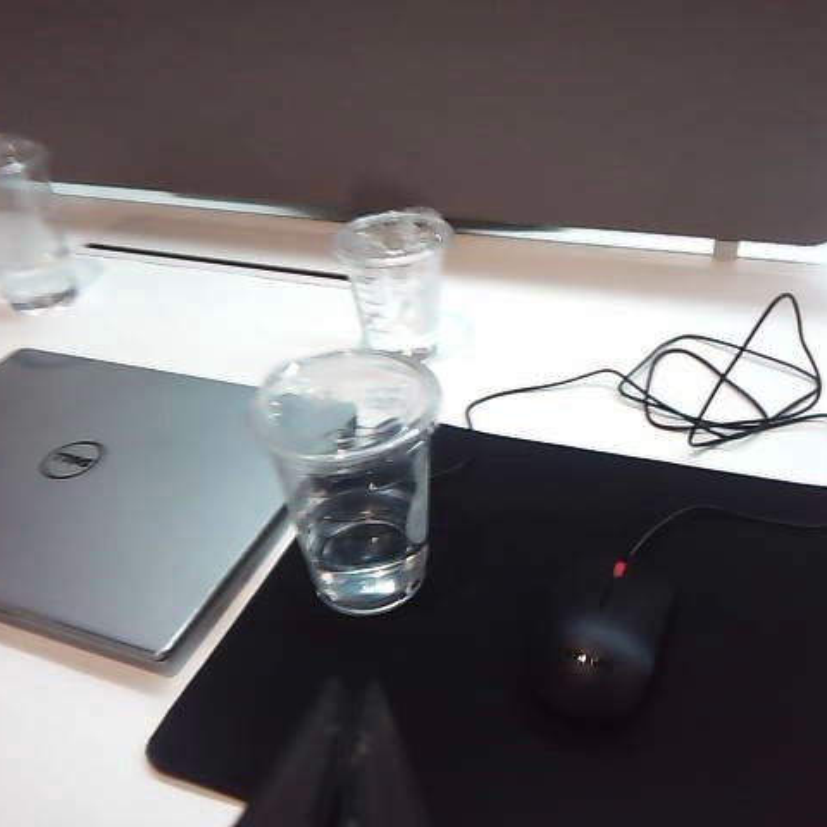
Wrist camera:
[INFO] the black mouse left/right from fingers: Right by 8.1 centimeters.
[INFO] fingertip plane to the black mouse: 19.2 centimeters.
